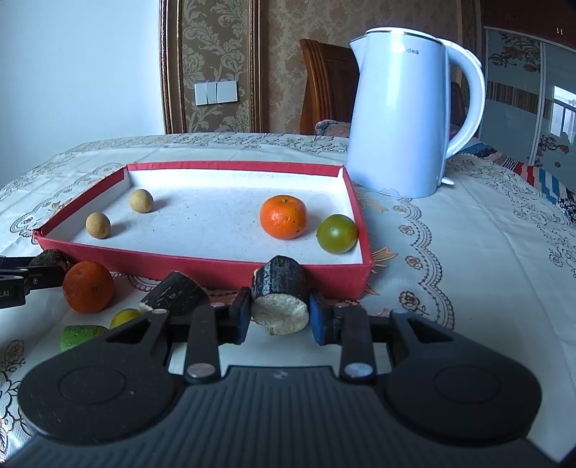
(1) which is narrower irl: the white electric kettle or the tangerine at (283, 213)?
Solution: the tangerine
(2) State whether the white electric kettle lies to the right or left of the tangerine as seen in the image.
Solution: right
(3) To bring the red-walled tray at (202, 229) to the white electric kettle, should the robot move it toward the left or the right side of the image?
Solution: right
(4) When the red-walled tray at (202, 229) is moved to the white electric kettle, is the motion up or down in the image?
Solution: up
